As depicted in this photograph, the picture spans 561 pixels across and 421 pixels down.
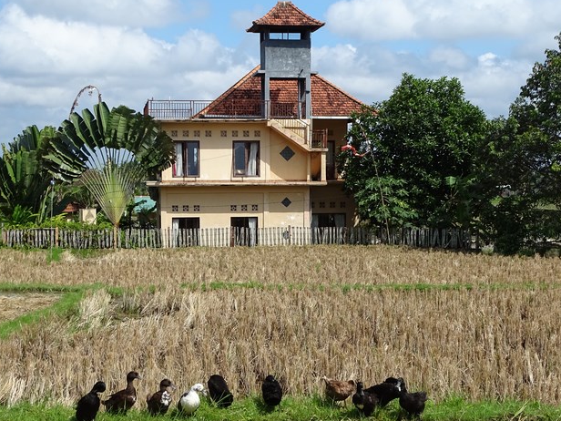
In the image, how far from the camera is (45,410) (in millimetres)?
8555

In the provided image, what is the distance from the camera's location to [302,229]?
108 feet

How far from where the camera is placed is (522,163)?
27.8 m

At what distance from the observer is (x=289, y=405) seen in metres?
8.90

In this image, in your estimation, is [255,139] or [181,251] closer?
[181,251]

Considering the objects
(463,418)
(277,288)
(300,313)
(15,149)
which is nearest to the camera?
(463,418)

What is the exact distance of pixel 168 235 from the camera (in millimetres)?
31071

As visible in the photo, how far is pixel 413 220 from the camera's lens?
106 feet

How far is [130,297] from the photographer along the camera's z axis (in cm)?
1624

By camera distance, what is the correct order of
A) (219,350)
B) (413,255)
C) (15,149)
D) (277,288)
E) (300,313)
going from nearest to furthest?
1. (219,350)
2. (300,313)
3. (277,288)
4. (413,255)
5. (15,149)

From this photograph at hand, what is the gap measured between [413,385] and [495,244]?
19.1 metres

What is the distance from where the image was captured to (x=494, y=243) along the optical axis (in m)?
28.7

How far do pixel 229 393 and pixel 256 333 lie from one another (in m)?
3.57

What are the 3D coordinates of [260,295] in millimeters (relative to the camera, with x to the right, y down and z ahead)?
(-373, 1618, 15677)

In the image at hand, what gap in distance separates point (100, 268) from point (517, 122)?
1464 centimetres

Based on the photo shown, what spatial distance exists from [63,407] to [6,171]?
25852 millimetres

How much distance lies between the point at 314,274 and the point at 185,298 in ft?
16.9

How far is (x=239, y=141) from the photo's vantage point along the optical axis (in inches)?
1327

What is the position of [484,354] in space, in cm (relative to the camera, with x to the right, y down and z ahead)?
(267, 189, 1094)

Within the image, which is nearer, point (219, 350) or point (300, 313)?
point (219, 350)

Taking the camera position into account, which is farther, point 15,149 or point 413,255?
point 15,149

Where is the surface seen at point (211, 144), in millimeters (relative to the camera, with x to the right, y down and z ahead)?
(-2779, -2668, 33321)

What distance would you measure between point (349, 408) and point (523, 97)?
21142mm
